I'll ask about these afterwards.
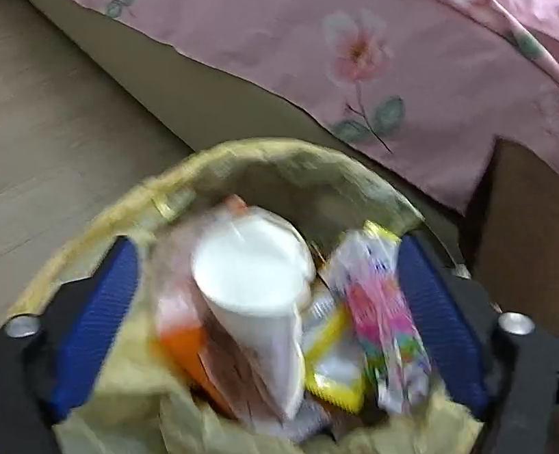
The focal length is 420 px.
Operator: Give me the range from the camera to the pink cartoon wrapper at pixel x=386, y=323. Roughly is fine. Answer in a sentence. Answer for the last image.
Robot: The depth of the pink cartoon wrapper at pixel x=386, y=323 is 250 mm.
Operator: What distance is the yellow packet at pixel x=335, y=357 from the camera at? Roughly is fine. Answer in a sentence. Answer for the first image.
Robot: From the lens, the yellow packet at pixel x=335, y=357 is about 245 mm away.
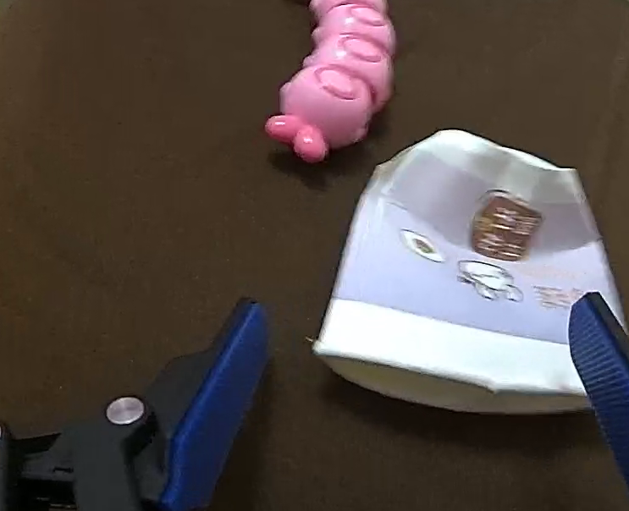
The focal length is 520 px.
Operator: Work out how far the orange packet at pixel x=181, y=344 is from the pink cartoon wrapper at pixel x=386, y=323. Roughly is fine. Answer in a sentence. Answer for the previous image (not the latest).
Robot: The direct distance between the orange packet at pixel x=181, y=344 and the pink cartoon wrapper at pixel x=386, y=323 works out to 134 mm.
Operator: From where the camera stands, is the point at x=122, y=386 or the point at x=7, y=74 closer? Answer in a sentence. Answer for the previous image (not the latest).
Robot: Of the point at x=122, y=386 and the point at x=7, y=74, nearest the camera position is the point at x=122, y=386.
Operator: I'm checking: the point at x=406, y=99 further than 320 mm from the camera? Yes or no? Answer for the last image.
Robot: no
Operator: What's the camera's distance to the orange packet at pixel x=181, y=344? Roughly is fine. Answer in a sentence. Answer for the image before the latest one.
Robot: The distance from the camera to the orange packet at pixel x=181, y=344 is 167 mm.
